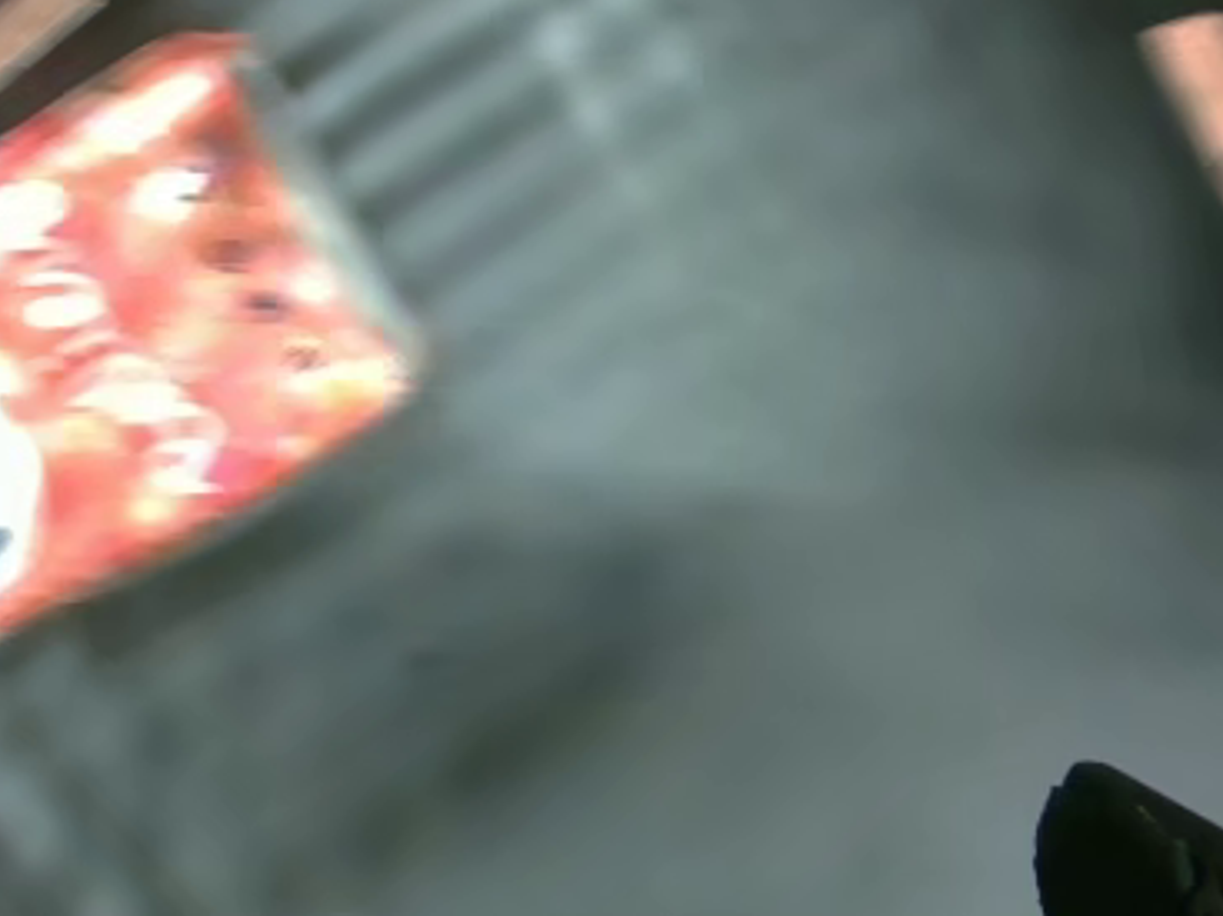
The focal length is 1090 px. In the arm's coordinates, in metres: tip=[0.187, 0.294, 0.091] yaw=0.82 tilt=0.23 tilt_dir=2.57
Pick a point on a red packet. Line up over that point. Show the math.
Red packet: at (71, 358)
Where the gripper would land: (506, 555)
Error right in the picture ≈ -0.055 m
Error up in the picture ≈ 0.034 m
Picture right, in the arm's axes = (cos(yaw), sin(yaw)) = (cos(0.82), sin(0.82)) = (0.682, 0.731)
Picture up, in the arm's axes = (-sin(yaw), cos(yaw)) = (-0.731, 0.682)
Move = error right × picture right + error up × picture up = -0.055 × (0.682, 0.731) + 0.034 × (-0.731, 0.682) = (-0.062, -0.017) m
New position = tip + move = (0.187, 0.294) + (-0.062, -0.017) = (0.125, 0.277) m
Distance to move = √((-0.062)² + (-0.017)²) = 0.064 m
Lined up before moving (within 0.02 m)? 0.064 ≥ 0.02, so no
